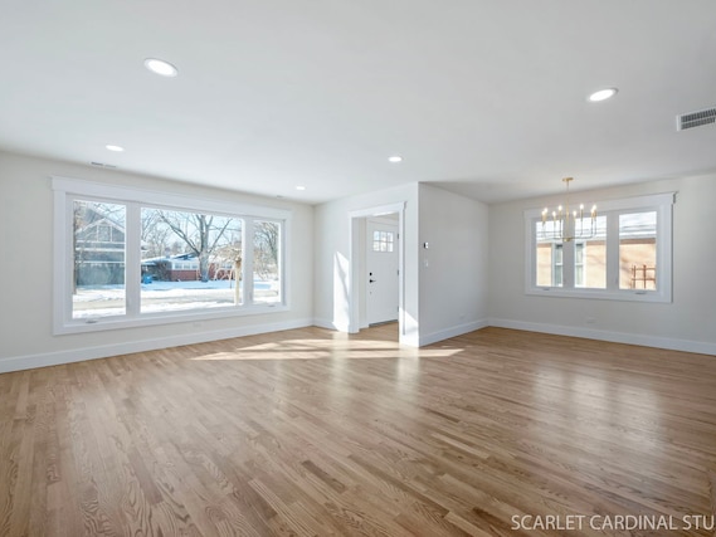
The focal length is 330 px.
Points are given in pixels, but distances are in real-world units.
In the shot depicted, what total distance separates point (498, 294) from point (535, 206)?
1858 millimetres

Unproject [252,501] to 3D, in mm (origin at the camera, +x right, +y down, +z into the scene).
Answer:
(-556, 1227, 1770)

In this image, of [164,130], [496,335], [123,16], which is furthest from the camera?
[496,335]

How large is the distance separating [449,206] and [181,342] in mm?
4919

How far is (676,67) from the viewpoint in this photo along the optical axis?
2106 millimetres

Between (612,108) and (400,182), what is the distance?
2899 mm

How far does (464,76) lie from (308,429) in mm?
2799

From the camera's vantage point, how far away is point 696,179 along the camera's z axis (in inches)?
183

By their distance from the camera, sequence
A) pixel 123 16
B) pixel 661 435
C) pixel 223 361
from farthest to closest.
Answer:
pixel 223 361
pixel 661 435
pixel 123 16

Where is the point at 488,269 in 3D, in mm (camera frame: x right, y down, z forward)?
(2761, 24, 6927)

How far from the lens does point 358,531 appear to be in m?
1.55

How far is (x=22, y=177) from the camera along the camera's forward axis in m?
4.08

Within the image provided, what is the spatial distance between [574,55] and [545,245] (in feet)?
15.7

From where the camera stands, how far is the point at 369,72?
2.25 meters

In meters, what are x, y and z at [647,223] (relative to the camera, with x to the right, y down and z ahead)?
(4.58, -0.72, 5.13)

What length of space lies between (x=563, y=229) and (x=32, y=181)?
25.9 ft

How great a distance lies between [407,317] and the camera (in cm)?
522

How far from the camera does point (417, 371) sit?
3.91 meters

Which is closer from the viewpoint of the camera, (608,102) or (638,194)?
(608,102)

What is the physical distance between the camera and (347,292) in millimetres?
6254

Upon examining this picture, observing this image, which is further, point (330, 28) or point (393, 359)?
point (393, 359)

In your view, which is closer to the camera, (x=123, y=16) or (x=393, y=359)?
(x=123, y=16)

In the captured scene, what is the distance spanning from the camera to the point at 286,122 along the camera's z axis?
3051mm
